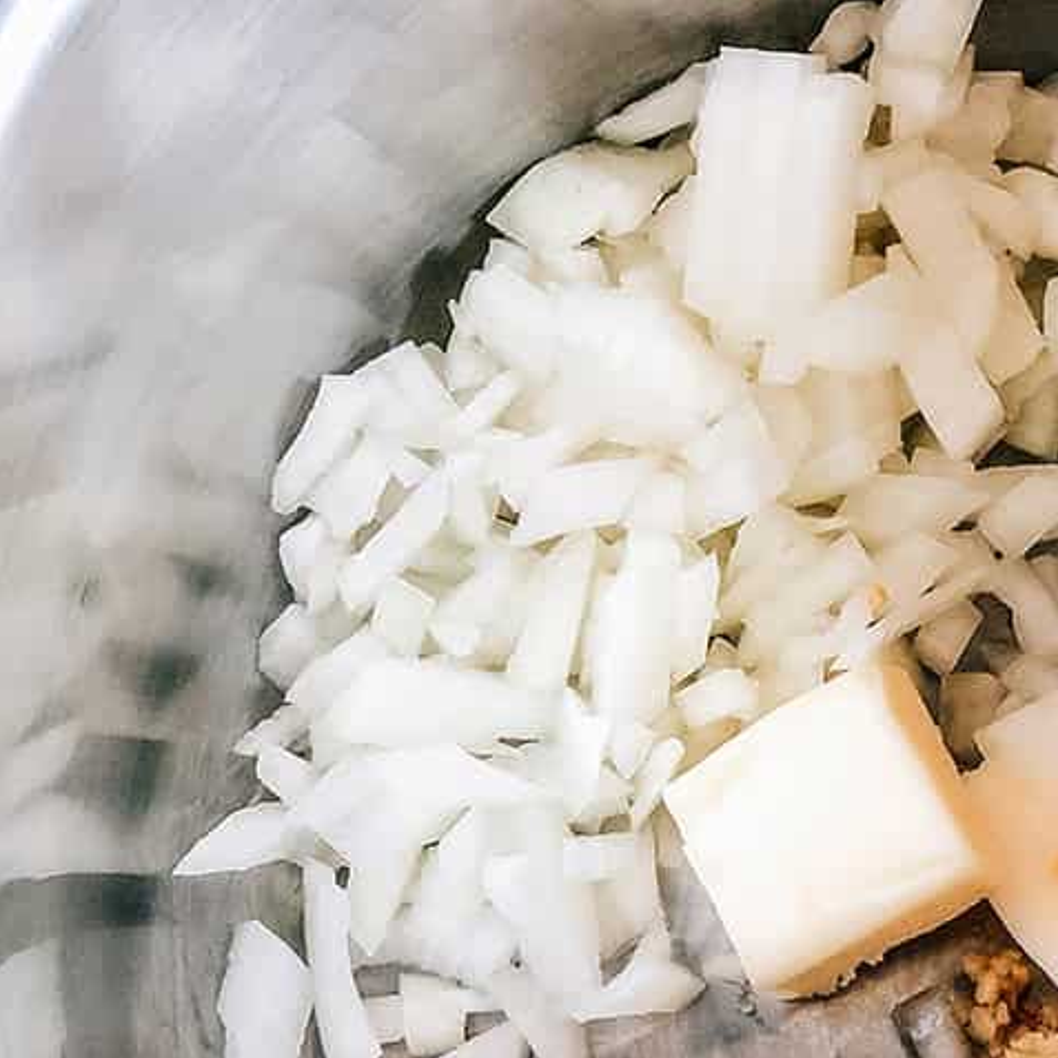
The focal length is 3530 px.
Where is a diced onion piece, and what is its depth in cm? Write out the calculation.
Position in the image: (772, 191)
Edges: (750, 344), (790, 56)
Apparent size = sqrt((790 - 750)^2 + (344 - 56)^2) = 291 px
Actual size: about 3.2 cm
Distance from the camera = focal length * actual size / apparent size = 3530 * 3.2 / 291 = 38.8 cm
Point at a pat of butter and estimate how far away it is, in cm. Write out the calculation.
Position in the image: (828, 830)
Edges: (750, 979), (908, 679)
Apparent size = sqrt((908 - 750)^2 + (979 - 679)^2) = 339 px
Actual size: about 3.7 cm
Distance from the camera = focal length * actual size / apparent size = 3530 * 3.7 / 339 = 38.5 cm
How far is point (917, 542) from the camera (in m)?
0.40
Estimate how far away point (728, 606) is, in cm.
39.6
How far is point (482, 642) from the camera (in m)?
0.39
